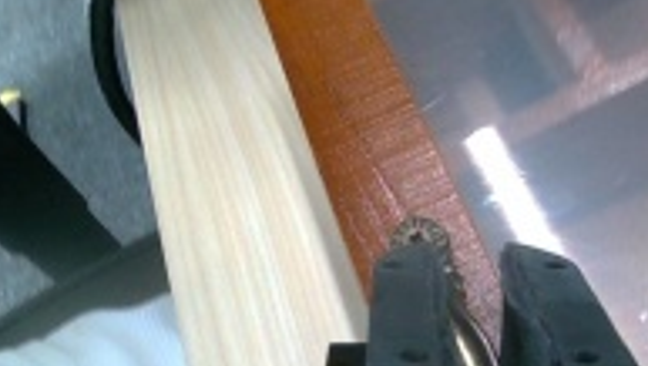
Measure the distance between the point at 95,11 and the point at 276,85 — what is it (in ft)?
0.387

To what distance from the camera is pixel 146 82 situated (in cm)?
32.0

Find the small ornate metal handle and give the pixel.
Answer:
(471,364)

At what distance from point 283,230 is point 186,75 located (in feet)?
0.308

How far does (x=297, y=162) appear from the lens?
0.863 ft

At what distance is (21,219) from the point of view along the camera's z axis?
1.580 ft

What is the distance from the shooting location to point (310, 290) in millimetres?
233

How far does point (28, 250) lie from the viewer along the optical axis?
19.89 inches

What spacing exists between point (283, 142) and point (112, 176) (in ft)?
3.919

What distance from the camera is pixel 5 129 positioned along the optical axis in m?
0.431

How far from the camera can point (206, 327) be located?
0.243 meters

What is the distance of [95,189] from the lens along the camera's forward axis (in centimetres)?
140.6

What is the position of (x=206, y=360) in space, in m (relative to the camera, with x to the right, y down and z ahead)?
(-0.037, 0.058, 0.236)

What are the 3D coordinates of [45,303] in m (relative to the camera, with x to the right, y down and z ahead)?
(-0.173, 0.077, 0.473)

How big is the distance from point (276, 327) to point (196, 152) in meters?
0.085
